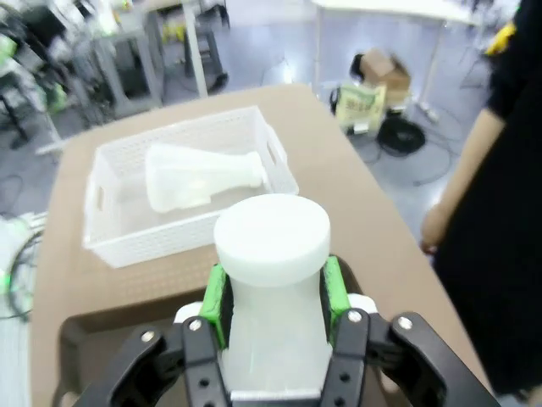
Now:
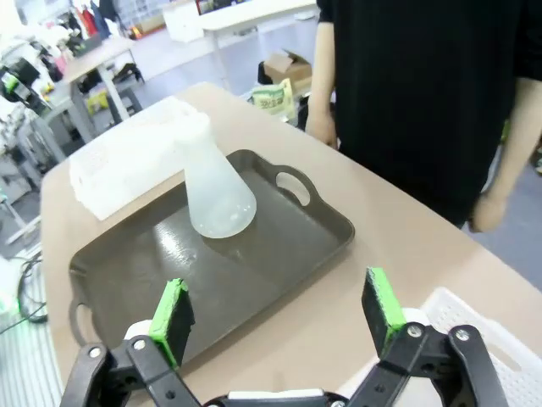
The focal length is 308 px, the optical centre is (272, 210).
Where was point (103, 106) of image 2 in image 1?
[179, 40]
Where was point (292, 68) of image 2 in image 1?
[391, 75]
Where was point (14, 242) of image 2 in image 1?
[43, 156]
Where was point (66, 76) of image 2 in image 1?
[148, 1]
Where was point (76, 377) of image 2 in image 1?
on the gripper
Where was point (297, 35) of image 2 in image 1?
[401, 34]
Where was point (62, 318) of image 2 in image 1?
[45, 381]
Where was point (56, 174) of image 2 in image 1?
[83, 145]
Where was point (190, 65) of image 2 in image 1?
[281, 26]
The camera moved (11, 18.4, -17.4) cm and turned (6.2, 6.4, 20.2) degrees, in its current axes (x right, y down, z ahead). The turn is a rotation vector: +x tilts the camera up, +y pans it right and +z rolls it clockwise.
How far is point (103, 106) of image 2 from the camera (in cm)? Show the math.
Match in image 1: (179, 40)
Lens distortion: too large to triangulate
Estimated depth ≈ 316.7 cm
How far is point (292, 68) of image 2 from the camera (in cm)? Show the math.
Match in image 1: (391, 75)
Lens distortion: too large to triangulate
Estimated depth ≈ 206.4 cm
